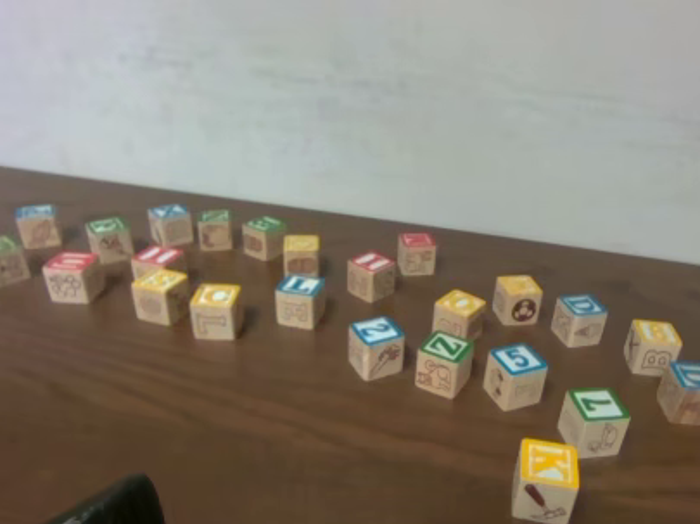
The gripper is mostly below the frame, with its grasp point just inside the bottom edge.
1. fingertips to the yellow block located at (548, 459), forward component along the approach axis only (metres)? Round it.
Approximately 0.17 metres.
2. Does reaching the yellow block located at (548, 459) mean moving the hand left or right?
From what I can see, right.
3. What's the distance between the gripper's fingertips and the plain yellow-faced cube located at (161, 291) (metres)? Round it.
roughly 0.37 metres
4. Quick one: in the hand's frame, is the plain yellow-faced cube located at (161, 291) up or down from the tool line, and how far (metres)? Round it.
Shift 0.09 metres down.
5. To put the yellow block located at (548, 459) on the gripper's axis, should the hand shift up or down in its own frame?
It's down in the gripper's frame.
